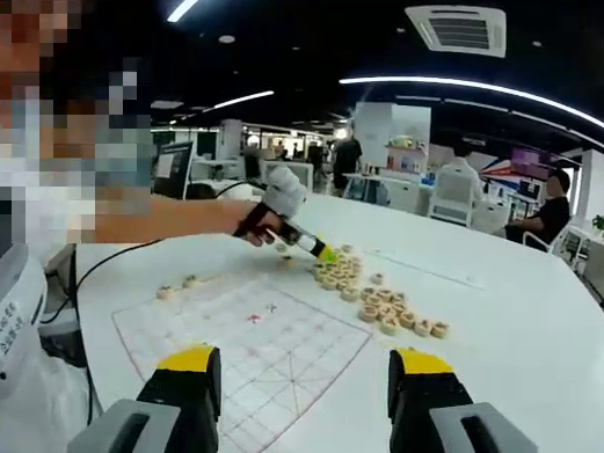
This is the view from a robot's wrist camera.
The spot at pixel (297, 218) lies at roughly 0.83 metres from the camera.
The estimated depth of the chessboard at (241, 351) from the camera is 0.25 metres.
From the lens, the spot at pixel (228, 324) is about 0.29 metres away.
